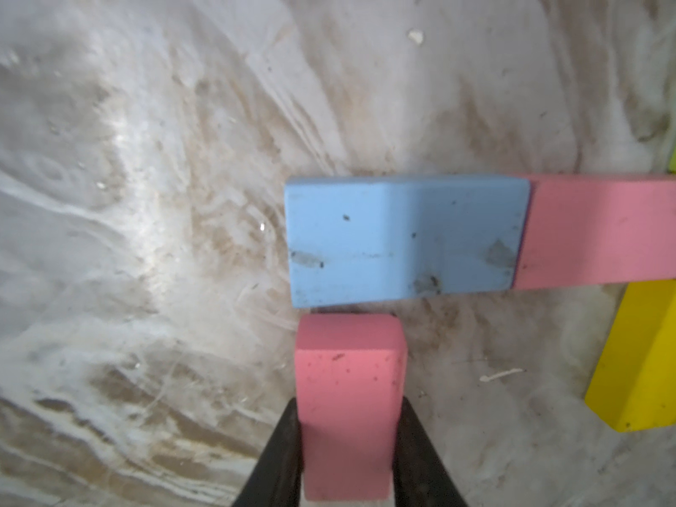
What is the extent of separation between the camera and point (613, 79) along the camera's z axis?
7.7 cm

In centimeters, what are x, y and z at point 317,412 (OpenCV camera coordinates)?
(-0.5, 4.1, 7.9)

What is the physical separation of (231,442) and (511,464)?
122mm

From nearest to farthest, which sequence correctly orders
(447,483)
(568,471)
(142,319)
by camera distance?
(447,483), (142,319), (568,471)

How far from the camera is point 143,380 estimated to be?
90 millimetres

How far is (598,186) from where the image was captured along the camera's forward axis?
0.07m

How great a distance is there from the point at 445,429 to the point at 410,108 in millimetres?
112

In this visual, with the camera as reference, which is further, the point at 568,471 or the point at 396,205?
the point at 568,471

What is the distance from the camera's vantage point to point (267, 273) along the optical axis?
84mm

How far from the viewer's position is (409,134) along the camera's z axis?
76mm

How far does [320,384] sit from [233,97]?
7.0 cm

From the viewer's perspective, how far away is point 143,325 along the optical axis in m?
0.08

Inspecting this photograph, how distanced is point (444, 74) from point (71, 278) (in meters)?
0.11

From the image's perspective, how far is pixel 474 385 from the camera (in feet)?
0.35

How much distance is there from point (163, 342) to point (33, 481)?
66mm

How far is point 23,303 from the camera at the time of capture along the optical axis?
78 mm

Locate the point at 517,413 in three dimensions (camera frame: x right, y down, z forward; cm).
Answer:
(7.6, 6.3, 11.7)

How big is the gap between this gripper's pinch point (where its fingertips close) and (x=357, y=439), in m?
0.01

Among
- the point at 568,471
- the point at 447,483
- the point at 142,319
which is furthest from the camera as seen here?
the point at 568,471

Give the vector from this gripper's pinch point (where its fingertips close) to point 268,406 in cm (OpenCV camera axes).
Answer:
(-2.8, -0.1, 0.4)

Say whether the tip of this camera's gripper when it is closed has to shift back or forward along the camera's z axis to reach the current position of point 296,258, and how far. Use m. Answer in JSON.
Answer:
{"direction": "back", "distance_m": 0.028}

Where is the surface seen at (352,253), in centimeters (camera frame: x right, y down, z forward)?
(0.4, 0.0, 6.9)

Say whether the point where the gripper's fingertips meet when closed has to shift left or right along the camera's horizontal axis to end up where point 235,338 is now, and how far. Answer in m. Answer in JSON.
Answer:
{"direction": "left", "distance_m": 0.036}

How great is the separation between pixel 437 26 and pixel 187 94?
0.06 metres

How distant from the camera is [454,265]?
0.243 ft

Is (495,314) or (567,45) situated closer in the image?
(567,45)

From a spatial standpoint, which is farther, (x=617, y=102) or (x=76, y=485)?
(x=76, y=485)
